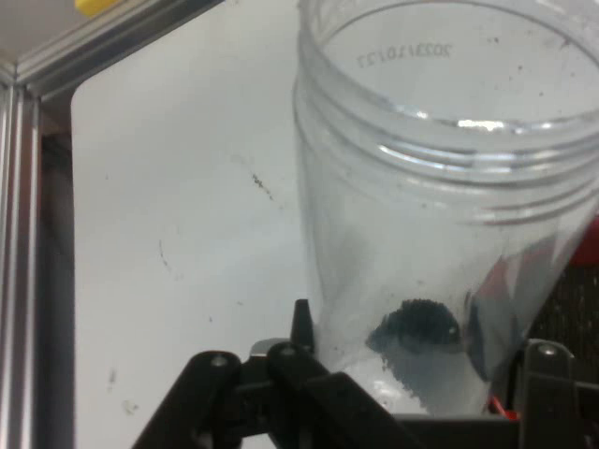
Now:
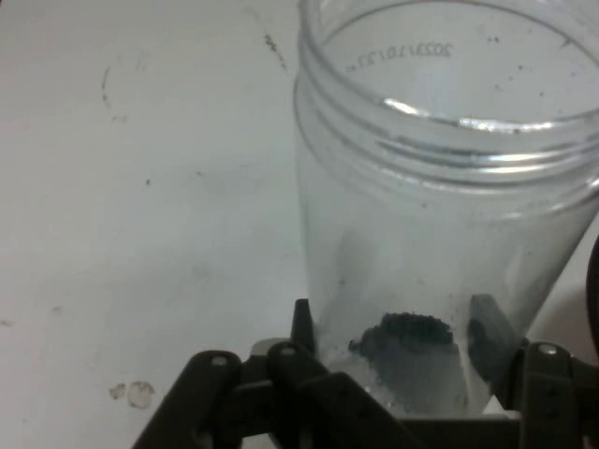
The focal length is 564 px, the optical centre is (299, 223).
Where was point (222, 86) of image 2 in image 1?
[236, 229]
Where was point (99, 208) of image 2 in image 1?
[188, 349]
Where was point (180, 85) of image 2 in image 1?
[209, 237]
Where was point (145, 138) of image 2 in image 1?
[200, 287]
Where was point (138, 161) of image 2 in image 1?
[201, 306]
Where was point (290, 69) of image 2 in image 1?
[276, 199]
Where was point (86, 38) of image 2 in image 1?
[138, 220]
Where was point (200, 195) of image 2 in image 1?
[246, 319]
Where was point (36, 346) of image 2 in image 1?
out of view
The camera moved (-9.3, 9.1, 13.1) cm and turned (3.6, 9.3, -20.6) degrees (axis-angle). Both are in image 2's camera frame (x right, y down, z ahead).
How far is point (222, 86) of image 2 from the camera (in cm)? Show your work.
In image 1: (236, 229)
Lens distortion: small
Without the rotation = (236, 229) rotated by (-3.6, -9.3, 20.6) degrees = (138, 225)
Disparity in y = 225 − 86 = 139 px
Pixels from centre = 225 − 223 = 2 px
Depth = (focal length × move down − pixels from centre × move ahead) / disparity = (564 × 9.1 − 2 × 13.1) / 139 = (5132.4 − 26.2) / 139 = 5106.2 / 139 = 36.7 cm
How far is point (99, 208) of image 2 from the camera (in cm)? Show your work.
In image 1: (188, 349)
Lens distortion: small
Without the rotation = (188, 349) rotated by (-3.6, -9.3, 20.6) degrees = (41, 326)
Disparity in y = 326 − 208 = 118 px
Pixels from centre = 326 − 223 = 103 px
Depth = (focal length × move down − pixels from centre × move ahead) / disparity = (564 × 9.1 − 103 × 13.1) / 118 = (5132.4 − 1349.3) / 118 = 3783.1 / 118 = 32.1 cm
